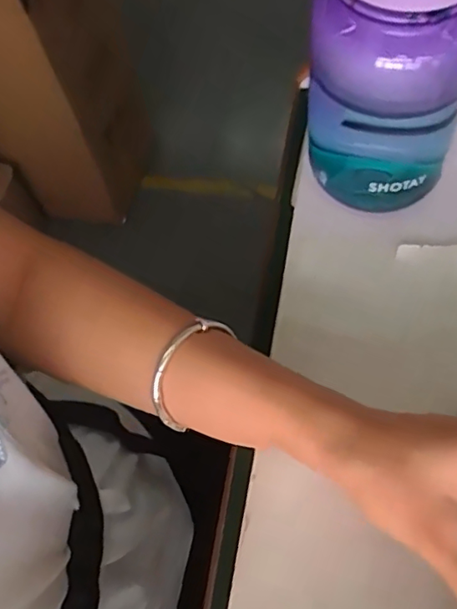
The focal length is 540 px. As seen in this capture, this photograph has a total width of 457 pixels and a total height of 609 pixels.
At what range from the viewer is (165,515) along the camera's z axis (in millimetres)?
405

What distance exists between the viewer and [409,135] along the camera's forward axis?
372 mm

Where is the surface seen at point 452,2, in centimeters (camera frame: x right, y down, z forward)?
(9.9, -12.6, 25.0)

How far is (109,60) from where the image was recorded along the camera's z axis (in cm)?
130.6

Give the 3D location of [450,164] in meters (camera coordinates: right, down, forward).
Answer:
(0.155, -0.091, 0.375)

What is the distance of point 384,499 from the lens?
0.652 feet

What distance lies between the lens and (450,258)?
0.324m

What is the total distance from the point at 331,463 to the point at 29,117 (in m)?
1.144

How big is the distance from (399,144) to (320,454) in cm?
23.4

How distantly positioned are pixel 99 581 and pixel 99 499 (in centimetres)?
5.0

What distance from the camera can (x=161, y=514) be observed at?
0.402m

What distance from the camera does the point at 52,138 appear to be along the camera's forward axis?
1.225 meters

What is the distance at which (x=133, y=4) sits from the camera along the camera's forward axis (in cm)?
121.0

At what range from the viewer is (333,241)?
13.94 inches

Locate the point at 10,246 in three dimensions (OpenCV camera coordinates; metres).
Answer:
(-0.108, -0.024, 0.307)

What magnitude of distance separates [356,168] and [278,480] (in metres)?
0.205
